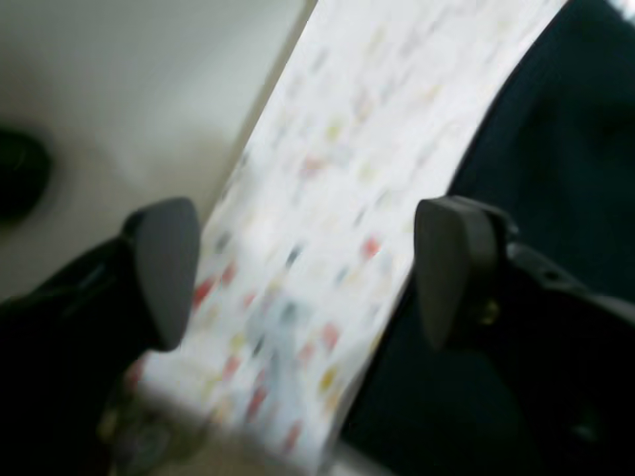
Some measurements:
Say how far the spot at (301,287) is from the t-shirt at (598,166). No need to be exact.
8 inches

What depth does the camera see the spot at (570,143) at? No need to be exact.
10 inches

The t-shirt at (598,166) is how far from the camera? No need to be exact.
10 inches

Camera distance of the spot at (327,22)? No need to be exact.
11 inches

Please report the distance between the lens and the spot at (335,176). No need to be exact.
10 inches

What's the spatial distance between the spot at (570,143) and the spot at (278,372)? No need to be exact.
10 inches

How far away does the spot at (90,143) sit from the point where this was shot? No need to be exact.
10 inches

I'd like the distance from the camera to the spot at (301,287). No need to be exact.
9 inches

